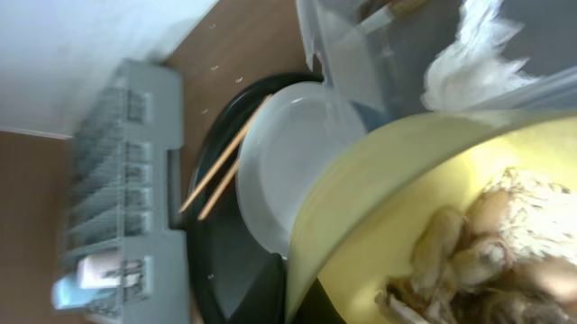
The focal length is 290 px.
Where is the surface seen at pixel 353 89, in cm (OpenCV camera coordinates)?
(5.0, -5.3, 21.7)

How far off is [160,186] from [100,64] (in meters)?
0.361

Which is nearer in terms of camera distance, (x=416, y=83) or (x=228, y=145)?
(x=416, y=83)

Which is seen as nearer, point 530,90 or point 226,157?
point 530,90

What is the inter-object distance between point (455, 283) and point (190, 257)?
1.346ft

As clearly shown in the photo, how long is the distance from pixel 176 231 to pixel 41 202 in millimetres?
694

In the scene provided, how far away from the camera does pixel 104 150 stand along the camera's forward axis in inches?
25.30

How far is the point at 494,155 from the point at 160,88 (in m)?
0.555

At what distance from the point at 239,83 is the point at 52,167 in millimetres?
851

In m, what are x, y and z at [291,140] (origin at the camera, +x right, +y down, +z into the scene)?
(0.007, -0.023, 0.338)

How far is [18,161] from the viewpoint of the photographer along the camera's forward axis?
875 mm

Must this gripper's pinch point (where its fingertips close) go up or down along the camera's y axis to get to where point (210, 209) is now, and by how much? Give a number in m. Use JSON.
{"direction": "down", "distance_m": 0.039}

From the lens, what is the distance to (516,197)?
0.376ft

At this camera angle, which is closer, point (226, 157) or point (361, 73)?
point (361, 73)

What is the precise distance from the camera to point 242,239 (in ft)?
1.279

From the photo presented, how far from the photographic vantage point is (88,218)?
0.699 metres

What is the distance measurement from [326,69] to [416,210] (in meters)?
0.116

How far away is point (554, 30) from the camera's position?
186 mm

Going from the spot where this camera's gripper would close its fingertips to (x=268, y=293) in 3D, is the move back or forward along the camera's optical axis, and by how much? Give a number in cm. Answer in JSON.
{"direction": "back", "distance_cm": 2.9}

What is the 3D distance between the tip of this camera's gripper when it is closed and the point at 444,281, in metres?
0.076

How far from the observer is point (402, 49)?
259 millimetres

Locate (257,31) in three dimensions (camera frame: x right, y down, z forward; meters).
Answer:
(-0.041, -0.187, 0.421)

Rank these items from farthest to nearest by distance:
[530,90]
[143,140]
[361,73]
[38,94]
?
[38,94], [143,140], [361,73], [530,90]

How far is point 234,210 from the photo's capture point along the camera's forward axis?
16.05 inches

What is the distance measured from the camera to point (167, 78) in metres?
0.562

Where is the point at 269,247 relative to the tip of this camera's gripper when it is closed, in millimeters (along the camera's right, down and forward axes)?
(-18, 61, 228)

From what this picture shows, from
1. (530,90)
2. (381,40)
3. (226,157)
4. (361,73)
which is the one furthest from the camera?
(226,157)
